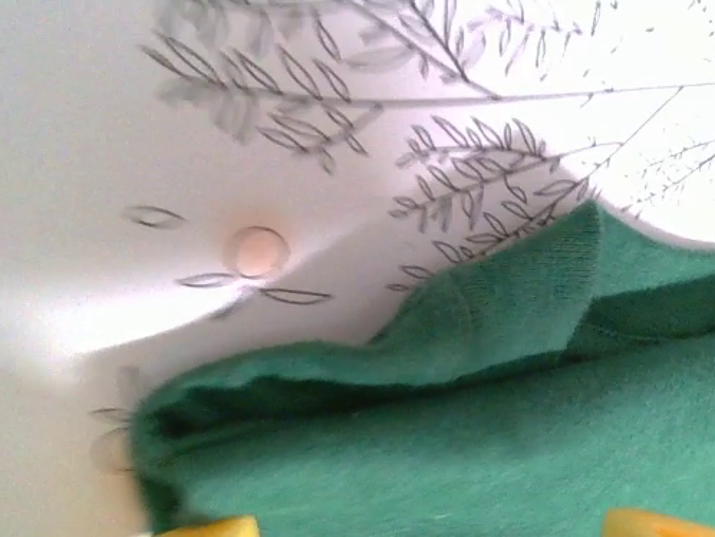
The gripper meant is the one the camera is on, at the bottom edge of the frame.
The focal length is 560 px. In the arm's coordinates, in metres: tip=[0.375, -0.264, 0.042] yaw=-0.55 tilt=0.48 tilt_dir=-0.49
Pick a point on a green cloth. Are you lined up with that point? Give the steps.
Green cloth: at (430, 474)
Spot straight below the gripper: (413, 511)
Error right in the image ≈ 0.002 m
Error up in the image ≈ 0.010 m
Image right, in the arm's axes = (cos(yaw), sin(yaw)) = (cos(-0.55), sin(-0.55)) = (0.853, -0.523)
Image up, in the arm's axes = (-sin(yaw), cos(yaw)) = (0.523, 0.853)
Move = error right × image right + error up × image up = 0.002 × (0.853, -0.523) + 0.010 × (0.523, 0.853) = (0.007, 0.007) m
New position = tip + move = (0.375, -0.264) + (0.007, 0.007) = (0.382, -0.257) m
Distance to move = √(0.007² + 0.007²) = 0.010 m
Lined up (within 0.02 m)? 0.010 < 0.02, so yes
